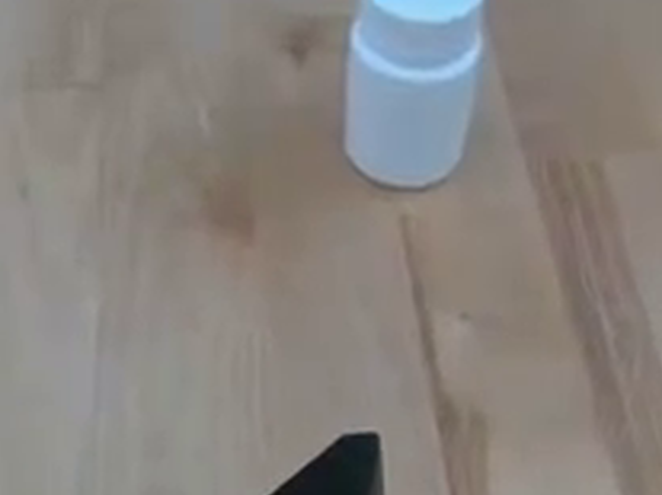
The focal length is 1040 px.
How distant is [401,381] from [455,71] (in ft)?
0.304

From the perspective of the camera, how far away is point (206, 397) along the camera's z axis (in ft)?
0.964

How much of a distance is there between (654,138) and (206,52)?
163mm

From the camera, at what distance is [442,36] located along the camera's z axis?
0.296 metres

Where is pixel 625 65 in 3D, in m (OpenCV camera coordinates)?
(0.112, -0.069, 0.385)

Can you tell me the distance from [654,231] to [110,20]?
20.8cm

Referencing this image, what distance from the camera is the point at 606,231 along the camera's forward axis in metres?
0.336

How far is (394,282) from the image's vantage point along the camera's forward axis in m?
0.320

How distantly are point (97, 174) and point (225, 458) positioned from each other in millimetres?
111

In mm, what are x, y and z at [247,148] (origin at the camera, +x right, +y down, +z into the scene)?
(-27, -33, 352)

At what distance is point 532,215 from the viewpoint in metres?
0.339

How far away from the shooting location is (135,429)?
0.287 m

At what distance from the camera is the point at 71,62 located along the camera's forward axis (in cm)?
37.4

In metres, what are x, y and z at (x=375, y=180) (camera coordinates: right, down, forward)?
(0.016, -0.022, 0.344)

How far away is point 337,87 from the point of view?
0.371 meters

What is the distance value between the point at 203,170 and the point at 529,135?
0.370 feet

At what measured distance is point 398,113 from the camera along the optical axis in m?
0.318

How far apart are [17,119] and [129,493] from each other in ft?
0.469
